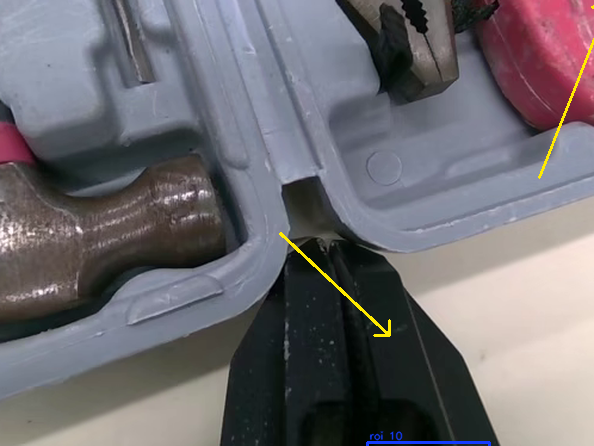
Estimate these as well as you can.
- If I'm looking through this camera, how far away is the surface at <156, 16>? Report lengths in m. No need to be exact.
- 0.09 meters
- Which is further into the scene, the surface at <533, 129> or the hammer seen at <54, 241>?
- the surface at <533, 129>
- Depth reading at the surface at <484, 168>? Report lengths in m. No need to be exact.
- 0.11 meters
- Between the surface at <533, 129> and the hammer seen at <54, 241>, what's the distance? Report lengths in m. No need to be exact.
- 0.11 meters
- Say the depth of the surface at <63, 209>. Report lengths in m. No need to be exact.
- 0.08 meters
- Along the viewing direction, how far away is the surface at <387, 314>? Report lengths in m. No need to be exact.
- 0.07 meters
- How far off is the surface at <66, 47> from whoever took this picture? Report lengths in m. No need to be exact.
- 0.09 meters
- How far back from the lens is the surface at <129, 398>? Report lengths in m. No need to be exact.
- 0.10 meters
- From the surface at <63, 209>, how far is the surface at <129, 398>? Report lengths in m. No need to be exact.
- 0.04 meters
